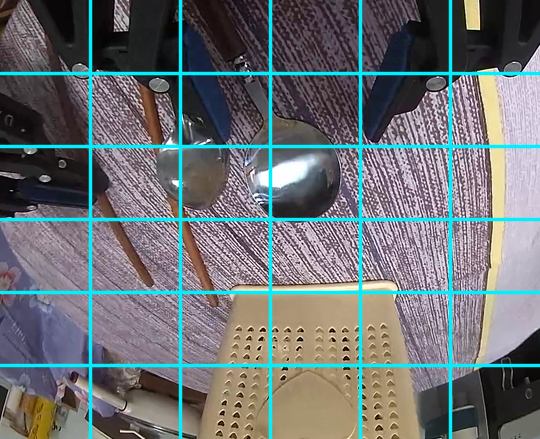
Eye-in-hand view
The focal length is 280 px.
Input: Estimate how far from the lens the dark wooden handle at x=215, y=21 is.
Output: The camera is separated from the dark wooden handle at x=215, y=21 by 9.5 centimeters.
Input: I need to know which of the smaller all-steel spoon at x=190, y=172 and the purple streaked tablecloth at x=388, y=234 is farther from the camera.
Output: Between the smaller all-steel spoon at x=190, y=172 and the purple streaked tablecloth at x=388, y=234, the greater distance from the camera belongs to the purple streaked tablecloth.
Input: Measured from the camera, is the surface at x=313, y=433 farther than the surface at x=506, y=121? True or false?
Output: True.
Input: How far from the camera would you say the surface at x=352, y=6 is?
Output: From the viewpoint of this photo, the surface at x=352, y=6 is 8.4 centimeters away.
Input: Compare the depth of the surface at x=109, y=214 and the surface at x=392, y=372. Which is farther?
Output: Comparing how far the surface at x=109, y=214 and the surface at x=392, y=372 are from the camera, the farther is the surface at x=109, y=214.
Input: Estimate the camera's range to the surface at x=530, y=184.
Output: From where the picture was taken, the surface at x=530, y=184 is about 11.9 centimeters away.
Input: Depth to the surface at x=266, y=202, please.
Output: The scene depth at the surface at x=266, y=202 is 12.8 centimeters.
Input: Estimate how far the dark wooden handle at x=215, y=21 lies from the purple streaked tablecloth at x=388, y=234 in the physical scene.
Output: The purple streaked tablecloth at x=388, y=234 and the dark wooden handle at x=215, y=21 sit about 15.1 centimeters from each other.
